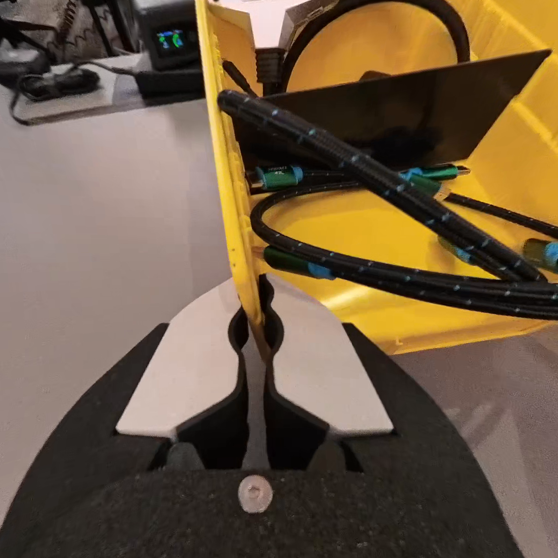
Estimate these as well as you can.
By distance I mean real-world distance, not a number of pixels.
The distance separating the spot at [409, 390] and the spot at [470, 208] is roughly 8.2 in.
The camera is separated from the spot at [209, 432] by 2.5 in.
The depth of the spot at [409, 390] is 2.9 in.
